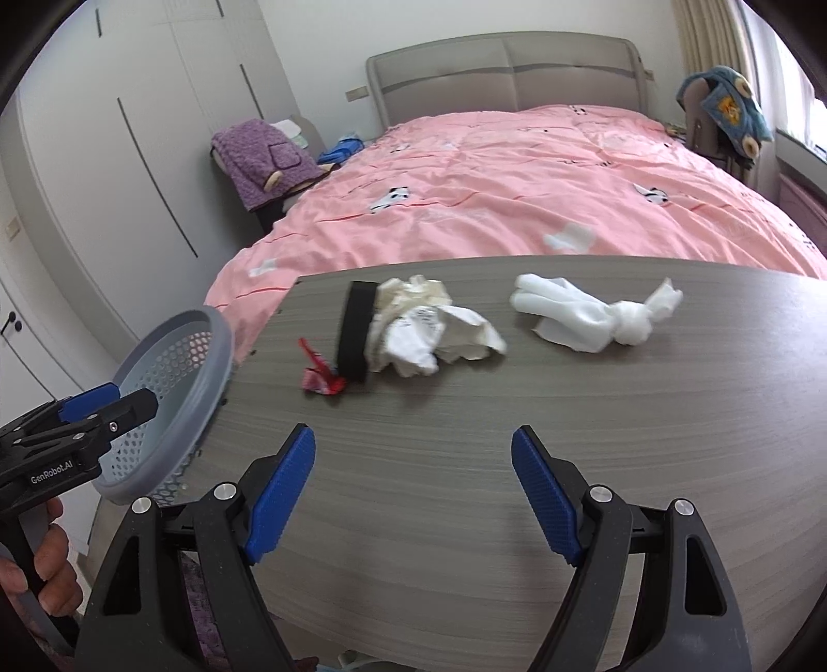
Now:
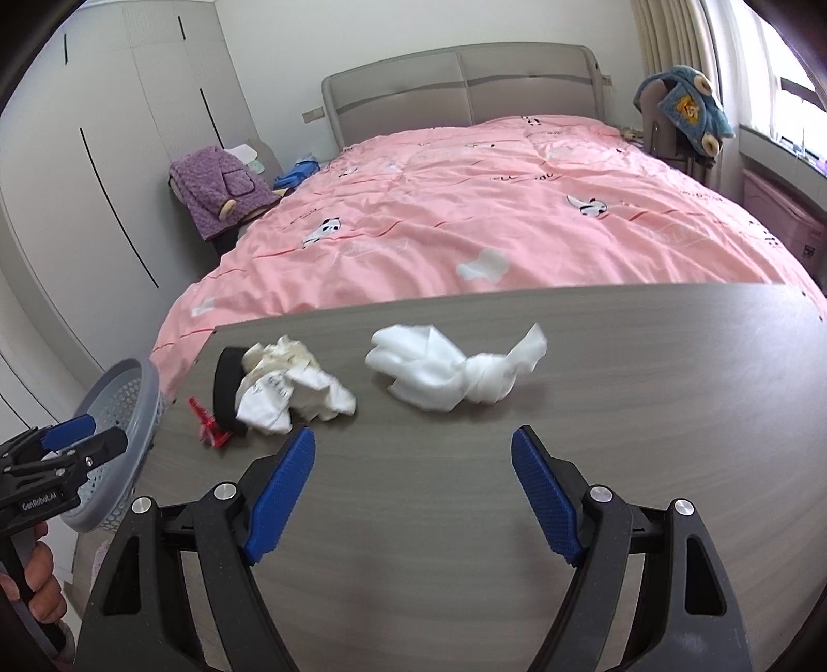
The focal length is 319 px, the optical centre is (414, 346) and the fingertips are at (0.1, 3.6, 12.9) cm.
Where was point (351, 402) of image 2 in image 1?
[502, 342]
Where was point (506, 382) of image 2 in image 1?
[648, 326]
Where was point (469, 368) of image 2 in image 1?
[622, 311]
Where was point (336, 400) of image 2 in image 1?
[490, 338]
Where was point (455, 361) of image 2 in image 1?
[603, 305]
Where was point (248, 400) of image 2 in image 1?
[397, 333]
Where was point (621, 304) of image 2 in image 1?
[703, 277]
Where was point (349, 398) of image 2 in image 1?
[499, 338]
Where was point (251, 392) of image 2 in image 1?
[398, 325]
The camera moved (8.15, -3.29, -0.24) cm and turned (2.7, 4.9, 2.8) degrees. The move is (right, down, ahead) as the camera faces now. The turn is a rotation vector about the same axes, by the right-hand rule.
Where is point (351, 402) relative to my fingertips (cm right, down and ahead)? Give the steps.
Match in image 1: (502, 342)
Lens distortion: small
With the camera's turn undone = (502, 342) rotated by (-2.7, -4.9, -2.8) degrees = (473, 353)
Disparity in x = 473 - 351 = 122 px
Pixels from centre = 473 - 414 = 59 px
Depth = (focal length * move right - pixels from centre * move ahead) / disparity = (319 * 8.15 - 59 * (-0.24)) / 122 = (2599.85 - (-14.16)) / 122 = 2614.01 / 122 = 21.4 cm
Right of the camera ≈ -4.3 cm
Down from the camera ≈ 3.9 cm
Offset = (right, down, depth) - fingertips = (-4.3, 3.9, 21.4) - (0.1, 3.6, 12.9) = (-4.4, 0.3, 8.5) cm
Between the fingers? no
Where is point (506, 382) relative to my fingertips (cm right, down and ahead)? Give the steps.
Match in image 1: (648, 326)
Lens distortion: too large to triangulate
Depth ≈ 17.7 cm
Right of the camera ≈ 5.3 cm
Down from the camera ≈ 2.1 cm
Offset = (right, down, depth) - fingertips = (5.3, 2.1, 17.7) - (0.1, 3.6, 12.9) = (5.2, -1.5, 4.8) cm
Between the fingers? no
